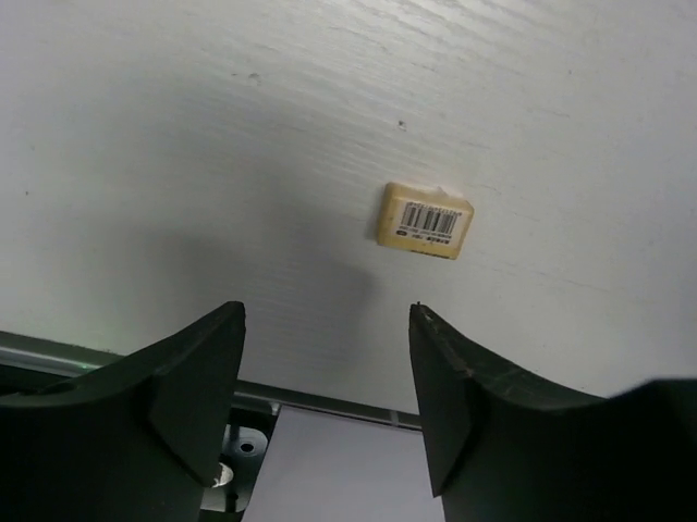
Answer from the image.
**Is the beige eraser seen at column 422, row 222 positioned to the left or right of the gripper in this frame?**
right

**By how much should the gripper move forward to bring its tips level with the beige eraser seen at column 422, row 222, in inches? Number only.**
1.2

